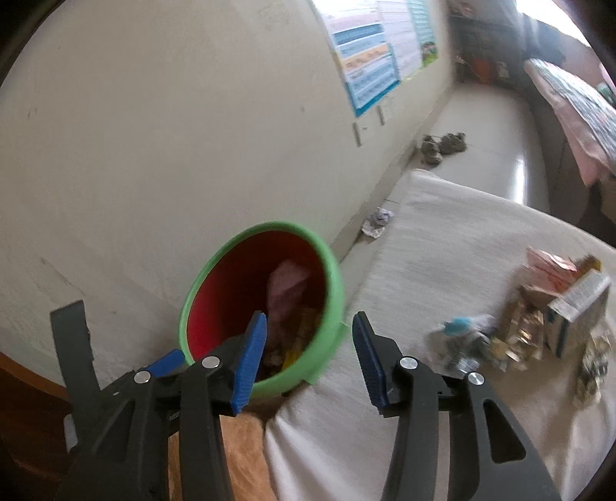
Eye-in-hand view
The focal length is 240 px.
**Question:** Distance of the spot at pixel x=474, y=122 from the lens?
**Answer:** ~1.006m

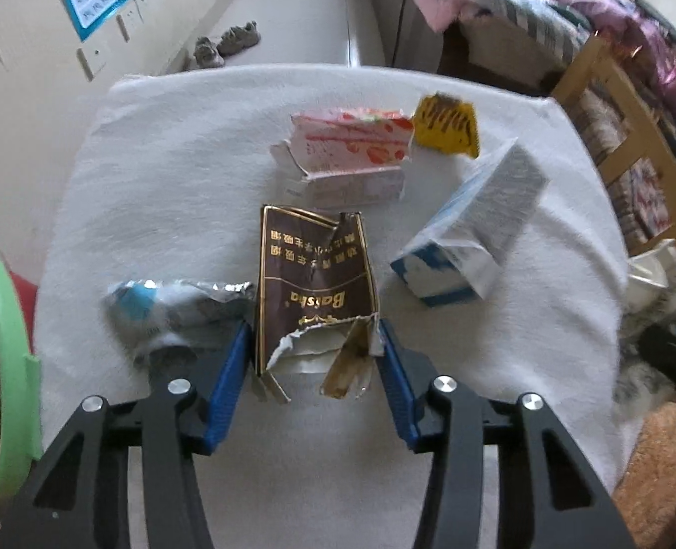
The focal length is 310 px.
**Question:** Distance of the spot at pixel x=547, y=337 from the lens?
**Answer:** ~0.182m

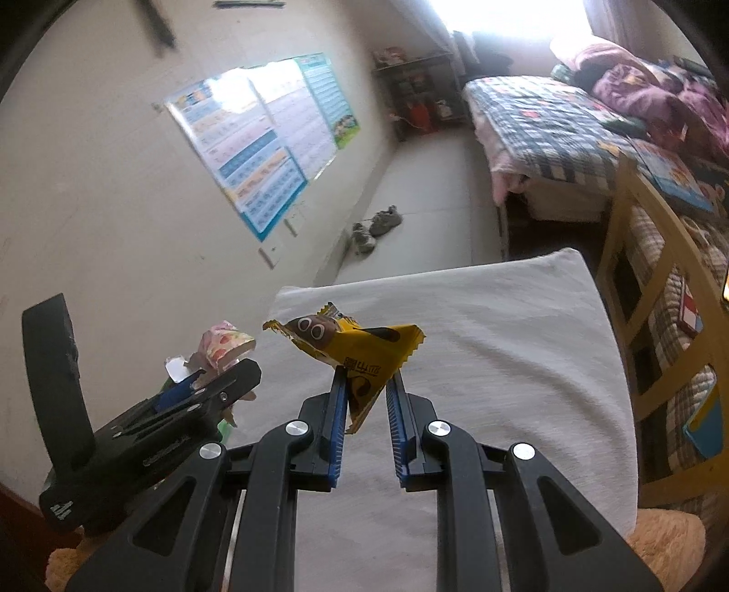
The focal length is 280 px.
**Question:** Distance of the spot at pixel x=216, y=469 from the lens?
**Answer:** ~0.056m

